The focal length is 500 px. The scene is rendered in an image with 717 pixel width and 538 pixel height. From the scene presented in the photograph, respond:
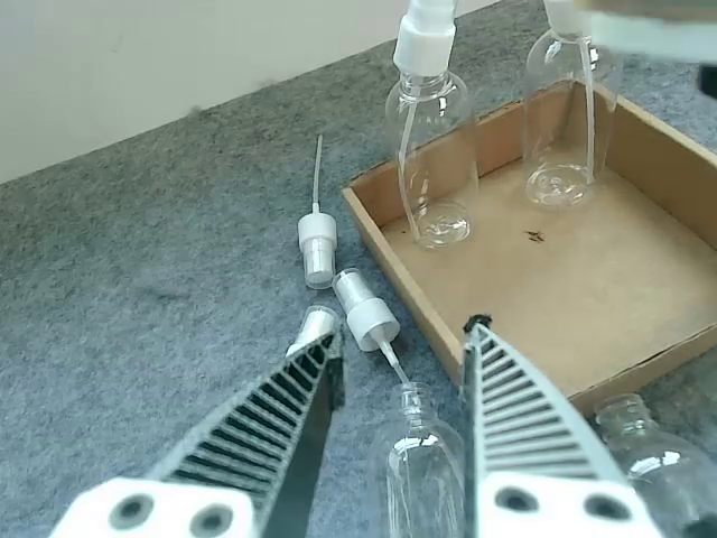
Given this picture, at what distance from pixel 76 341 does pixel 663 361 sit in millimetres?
307

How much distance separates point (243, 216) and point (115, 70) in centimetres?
16.7

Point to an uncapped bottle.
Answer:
[420, 464]

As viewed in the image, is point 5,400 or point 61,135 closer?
point 5,400

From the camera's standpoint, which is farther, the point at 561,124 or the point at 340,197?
the point at 340,197

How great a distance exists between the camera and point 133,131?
0.425 m

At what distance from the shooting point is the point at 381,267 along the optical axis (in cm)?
28.1

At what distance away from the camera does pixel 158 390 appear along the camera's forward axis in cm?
27.1

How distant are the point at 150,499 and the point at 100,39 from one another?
0.392m

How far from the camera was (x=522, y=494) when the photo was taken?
3.17 inches

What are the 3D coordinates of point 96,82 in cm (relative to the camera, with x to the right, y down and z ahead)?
(-20.1, -14.3, 39.1)

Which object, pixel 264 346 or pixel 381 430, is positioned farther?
pixel 264 346

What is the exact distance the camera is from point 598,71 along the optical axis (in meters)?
0.229

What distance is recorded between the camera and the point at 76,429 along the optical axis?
26.8 cm

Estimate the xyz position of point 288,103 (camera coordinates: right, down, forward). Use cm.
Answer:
(-5.6, -13.2, 40.7)

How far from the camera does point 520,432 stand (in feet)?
0.321

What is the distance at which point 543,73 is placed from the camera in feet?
0.758

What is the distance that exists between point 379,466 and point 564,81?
19.2 centimetres
